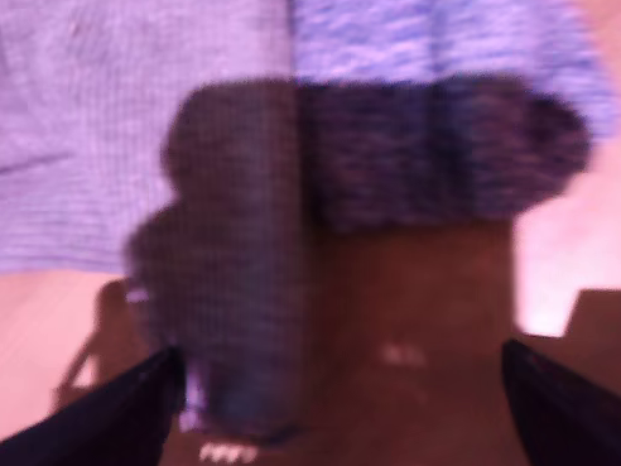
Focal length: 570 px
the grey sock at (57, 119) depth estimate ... 13.9 cm
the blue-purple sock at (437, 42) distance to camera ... 12.6 cm
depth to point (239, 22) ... 13.0 cm
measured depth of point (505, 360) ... 13.1 cm
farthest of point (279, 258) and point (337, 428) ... point (337, 428)
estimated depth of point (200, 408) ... 12.7 cm
